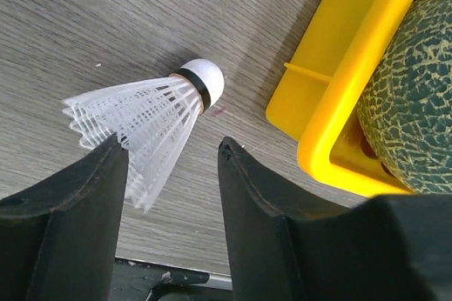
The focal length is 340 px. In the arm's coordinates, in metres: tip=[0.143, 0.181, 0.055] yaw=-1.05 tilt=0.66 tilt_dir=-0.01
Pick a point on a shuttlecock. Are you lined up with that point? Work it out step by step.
Shuttlecock: at (152, 114)
Spot straight below the gripper: (162, 134)
Offset right in the image ≈ -0.004 m
Offset up in the image ≈ 0.009 m
Image right, in the arm's axes = (cos(yaw), sin(yaw)) = (cos(-1.05), sin(-1.05)) = (0.498, -0.867)
Image up, in the arm's axes = (-sin(yaw), cos(yaw)) = (0.867, 0.498)
Move = offset right × image right + offset up × image up = -0.004 × (0.498, -0.867) + 0.009 × (0.867, 0.498) = (0.006, 0.008) m
New position = tip + move = (0.143, 0.181) + (0.006, 0.008) = (0.149, 0.189) m
Length of the move = √(0.006² + 0.008²) = 0.010 m
Lined up (within 0.02 m)? 0.010 < 0.02, so yes
